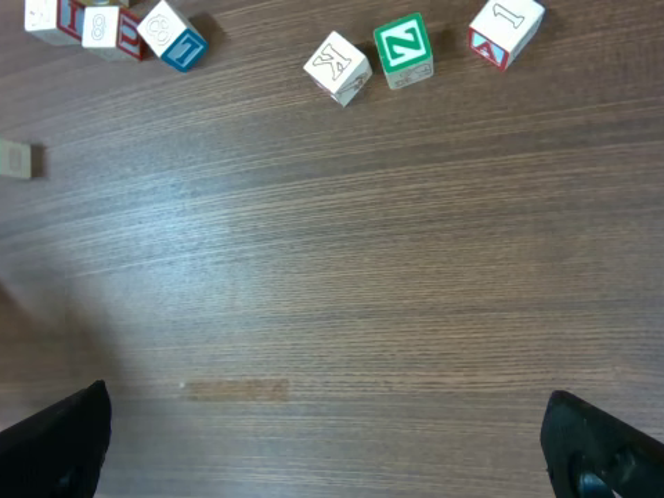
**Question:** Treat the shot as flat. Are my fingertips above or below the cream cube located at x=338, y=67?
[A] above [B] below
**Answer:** [B]

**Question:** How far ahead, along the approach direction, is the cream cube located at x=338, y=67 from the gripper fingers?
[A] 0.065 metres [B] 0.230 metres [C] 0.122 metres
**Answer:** [B]

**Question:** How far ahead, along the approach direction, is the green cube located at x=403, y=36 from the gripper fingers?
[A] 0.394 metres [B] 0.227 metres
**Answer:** [B]

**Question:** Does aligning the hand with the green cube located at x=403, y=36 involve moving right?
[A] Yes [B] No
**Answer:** [A]

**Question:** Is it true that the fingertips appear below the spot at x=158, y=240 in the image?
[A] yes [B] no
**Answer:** [A]

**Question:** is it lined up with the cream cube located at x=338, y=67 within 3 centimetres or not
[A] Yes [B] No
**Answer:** [B]

